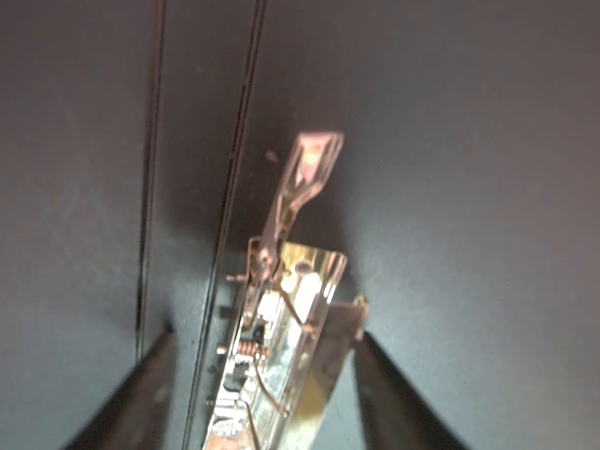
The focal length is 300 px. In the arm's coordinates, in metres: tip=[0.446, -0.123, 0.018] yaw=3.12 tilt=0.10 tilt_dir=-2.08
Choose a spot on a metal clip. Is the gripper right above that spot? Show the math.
Metal clip: at (294, 335)
Where the gripper would land: (257, 357)
Gap right in the image ~ 0.010 m
Gap up in the image ~ 0.015 m
Image right, in the arm's axes = (cos(yaw), sin(yaw)) = (cos(3.12), sin(3.12)) = (-1.000, 0.022)
Image up, in the arm's axes = (-sin(yaw), cos(yaw)) = (-0.022, -1.000)
Move = gap right * image right + gap up * image up = 0.010 * (-1.000, 0.022) + 0.015 * (-0.022, -1.000) = (-0.010, -0.015) m
Target = tip + move = (0.446, -0.123) + (-0.010, -0.015) = (0.436, -0.138) m
Distance to move = sqrt((-0.010)**2 + (-0.015)**2) = 0.018 m
Lined up (within 0.02 m)? 0.018 < 0.02, so yes
